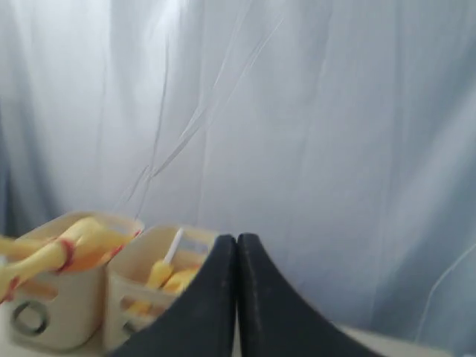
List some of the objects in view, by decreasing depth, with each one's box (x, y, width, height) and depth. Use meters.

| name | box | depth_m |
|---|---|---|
| white curtain | [0, 0, 476, 353] | 0.833 |
| beige plastic bin | [103, 226, 115, 125] | 0.694 |
| yellow rubber chicken toy | [0, 217, 134, 86] | 0.599 |
| beige plastic bin | [6, 212, 138, 139] | 0.596 |

